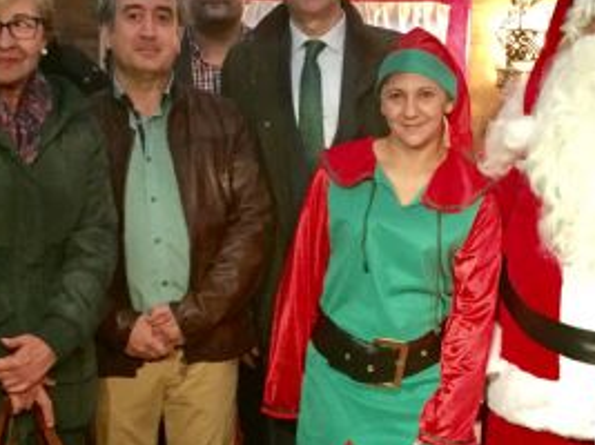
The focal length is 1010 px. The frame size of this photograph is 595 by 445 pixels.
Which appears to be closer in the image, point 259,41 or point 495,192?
point 495,192

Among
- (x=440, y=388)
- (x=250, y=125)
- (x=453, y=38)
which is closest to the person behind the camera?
(x=440, y=388)

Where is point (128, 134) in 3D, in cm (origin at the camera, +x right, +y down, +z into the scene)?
(-47, -24, 287)

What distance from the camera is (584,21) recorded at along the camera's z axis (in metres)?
2.62

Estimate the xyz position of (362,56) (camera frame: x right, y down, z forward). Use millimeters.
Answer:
(211, -533, 3305)

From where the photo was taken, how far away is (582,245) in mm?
2420

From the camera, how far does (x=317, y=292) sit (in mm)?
2786

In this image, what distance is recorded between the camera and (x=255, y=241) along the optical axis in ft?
9.61

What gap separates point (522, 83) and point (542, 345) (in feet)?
2.45

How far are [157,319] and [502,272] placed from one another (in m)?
0.95

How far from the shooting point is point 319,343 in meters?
2.76

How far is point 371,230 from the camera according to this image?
263cm

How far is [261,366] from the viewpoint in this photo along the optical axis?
3.32 meters

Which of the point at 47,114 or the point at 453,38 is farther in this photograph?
the point at 453,38

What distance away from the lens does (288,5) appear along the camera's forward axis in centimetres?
339

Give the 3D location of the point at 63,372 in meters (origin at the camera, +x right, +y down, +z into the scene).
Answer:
(-0.60, 0.39, 2.58)

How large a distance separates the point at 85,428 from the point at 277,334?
577 millimetres

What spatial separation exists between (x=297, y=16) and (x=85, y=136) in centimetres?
100

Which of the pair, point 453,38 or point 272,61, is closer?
point 272,61

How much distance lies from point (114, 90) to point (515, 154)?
3.76ft

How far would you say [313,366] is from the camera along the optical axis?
278cm

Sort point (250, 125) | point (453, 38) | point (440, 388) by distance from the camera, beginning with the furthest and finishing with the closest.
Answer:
point (453, 38) > point (250, 125) > point (440, 388)

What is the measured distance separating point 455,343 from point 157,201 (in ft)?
3.06
